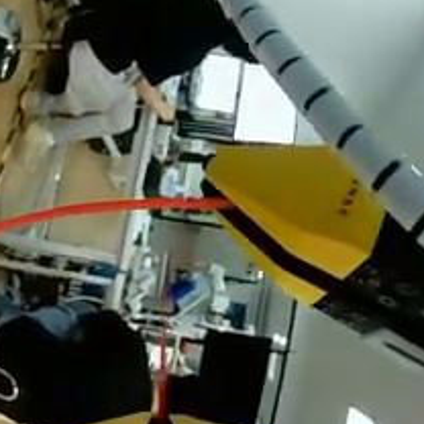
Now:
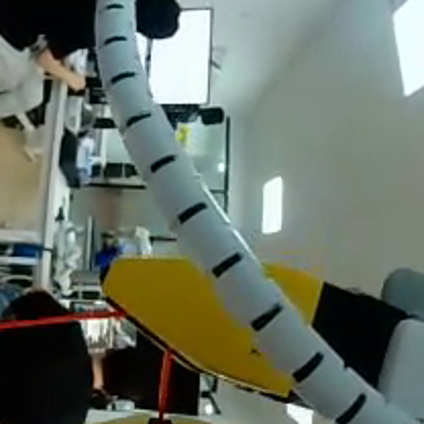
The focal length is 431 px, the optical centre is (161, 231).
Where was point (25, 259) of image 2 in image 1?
[98, 279]
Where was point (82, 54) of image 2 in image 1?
[174, 82]
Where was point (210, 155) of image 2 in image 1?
hidden
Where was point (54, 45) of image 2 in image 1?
[148, 72]
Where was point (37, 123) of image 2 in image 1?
[124, 150]
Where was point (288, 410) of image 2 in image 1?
out of view
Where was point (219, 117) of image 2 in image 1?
hidden
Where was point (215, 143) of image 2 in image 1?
hidden
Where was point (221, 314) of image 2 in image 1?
[309, 189]
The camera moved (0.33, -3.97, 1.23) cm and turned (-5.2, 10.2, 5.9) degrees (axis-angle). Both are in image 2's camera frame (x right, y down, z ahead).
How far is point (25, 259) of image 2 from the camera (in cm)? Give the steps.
Same point in image 1: (98, 279)
Lens distortion: too large to triangulate
Depth ≈ 175.9 cm
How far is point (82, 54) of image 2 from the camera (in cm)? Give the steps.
Same point in image 1: (174, 82)
Lens distortion: too large to triangulate
Depth ≈ 202.9 cm
